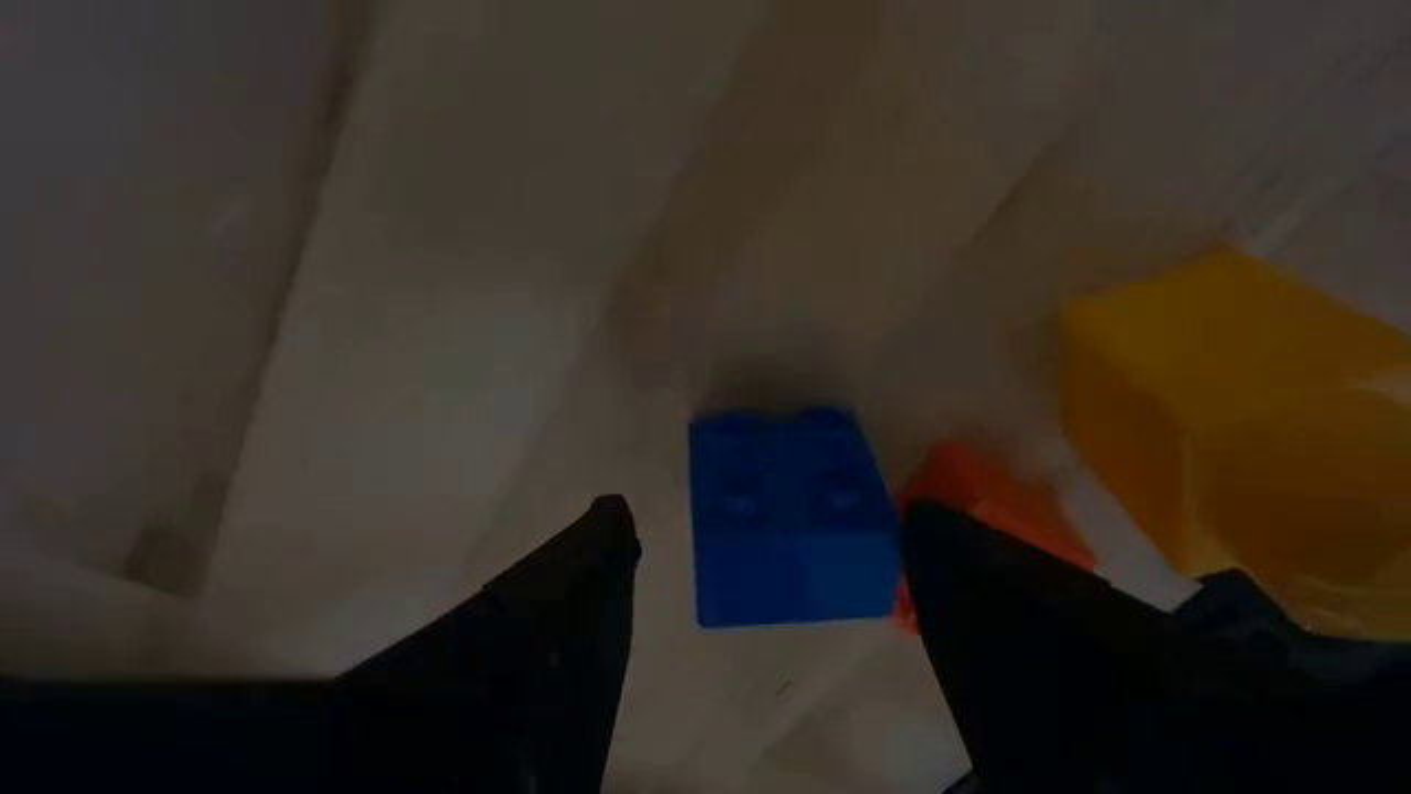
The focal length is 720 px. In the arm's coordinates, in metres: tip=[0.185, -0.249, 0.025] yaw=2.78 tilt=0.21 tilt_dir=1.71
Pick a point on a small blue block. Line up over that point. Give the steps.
Small blue block: pixel (790, 499)
Going straight down, the gripper lands at: (776, 528)
Offset right in the image ≈ 0.003 m
Offset up in the image ≈ 0.002 m
Image right, in the arm's axes = (cos(yaw), sin(yaw)) = (cos(2.78), sin(2.78)) = (-0.935, 0.354)
Image up, in the arm's axes = (-sin(yaw), cos(yaw)) = (-0.354, -0.935)
Move = offset right * image right + offset up * image up = 0.003 * (-0.935, 0.354) + 0.002 * (-0.354, -0.935) = (-0.004, -0.001) m
Goal = tip + move = (0.185, -0.249) + (-0.004, -0.001) = (0.181, -0.250) m
Length of the move = sqrt((-0.004)^2 + (-0.001)^2) = 0.004 m
Lined up to begin with (within 0.02 m)? 0.004 < 0.02, so yes
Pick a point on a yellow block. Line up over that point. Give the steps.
Yellow block: pixel (1237, 426)
Going straight down, the gripper lands at: (776, 528)
Offset right in the image ≈ 0.058 m
Offset up in the image ≈ 0.023 m
Image right, in the arm's axes = (cos(yaw), sin(yaw)) = (cos(2.78), sin(2.78)) = (-0.935, 0.354)
Image up, in the arm's axes = (-sin(yaw), cos(yaw)) = (-0.354, -0.935)
Move = offset right * image right + offset up * image up = 0.058 * (-0.935, 0.354) + 0.023 * (-0.354, -0.935) = (-0.062, -0.001) m
Goal = tip + move = (0.185, -0.249) + (-0.062, -0.001) = (0.123, -0.250) m
Length of the move = sqrt((-0.062)^2 + (-0.001)^2) = 0.062 m
Lined up to begin with (within 0.02 m)? 0.062 >= 0.02, so no
